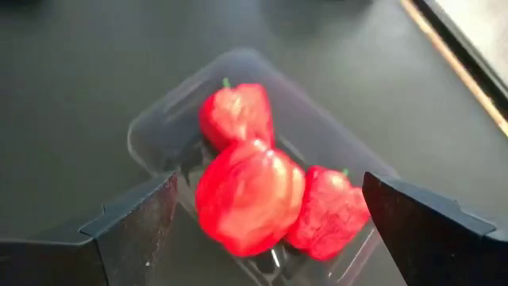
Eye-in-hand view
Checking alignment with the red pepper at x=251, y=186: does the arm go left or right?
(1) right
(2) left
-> (2)
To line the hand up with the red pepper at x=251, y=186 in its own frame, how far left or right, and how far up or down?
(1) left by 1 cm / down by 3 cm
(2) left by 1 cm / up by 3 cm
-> (1)
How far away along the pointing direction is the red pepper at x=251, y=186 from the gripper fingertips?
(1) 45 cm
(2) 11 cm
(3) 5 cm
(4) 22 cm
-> (3)
